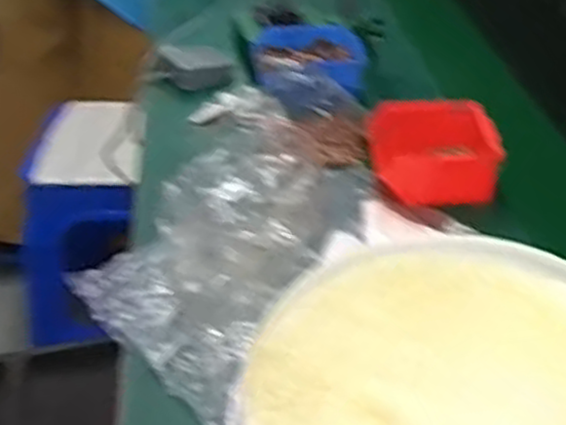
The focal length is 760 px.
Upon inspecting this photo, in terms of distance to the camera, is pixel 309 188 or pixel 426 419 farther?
pixel 309 188

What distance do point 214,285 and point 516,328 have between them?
0.308 metres

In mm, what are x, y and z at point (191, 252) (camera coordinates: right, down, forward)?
(-79, 36, 731)

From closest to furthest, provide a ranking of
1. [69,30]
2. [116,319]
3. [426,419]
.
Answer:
[426,419], [116,319], [69,30]

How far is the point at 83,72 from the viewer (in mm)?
1895

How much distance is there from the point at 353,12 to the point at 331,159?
37.0 cm

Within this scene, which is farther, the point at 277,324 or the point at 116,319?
the point at 116,319

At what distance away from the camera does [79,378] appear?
90.5 cm

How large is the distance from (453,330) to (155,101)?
0.700 metres

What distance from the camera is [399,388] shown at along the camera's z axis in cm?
40.5

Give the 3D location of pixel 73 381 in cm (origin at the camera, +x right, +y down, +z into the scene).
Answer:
(-21.8, 18.1, 90.3)

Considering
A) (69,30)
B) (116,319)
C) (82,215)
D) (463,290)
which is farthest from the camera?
(69,30)

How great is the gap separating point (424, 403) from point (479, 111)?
523 millimetres

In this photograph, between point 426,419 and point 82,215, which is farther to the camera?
point 82,215

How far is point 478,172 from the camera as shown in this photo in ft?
2.631

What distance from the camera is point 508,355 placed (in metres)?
0.419

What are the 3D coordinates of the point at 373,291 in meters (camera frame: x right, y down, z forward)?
(0.055, 0.047, 0.453)

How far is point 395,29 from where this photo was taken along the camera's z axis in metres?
1.179

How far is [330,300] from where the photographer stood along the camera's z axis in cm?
44.6

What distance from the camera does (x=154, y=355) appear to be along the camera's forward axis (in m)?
0.658

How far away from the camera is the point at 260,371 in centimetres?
39.1

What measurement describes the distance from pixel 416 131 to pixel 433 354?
1.540ft

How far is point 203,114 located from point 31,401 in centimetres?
37.0
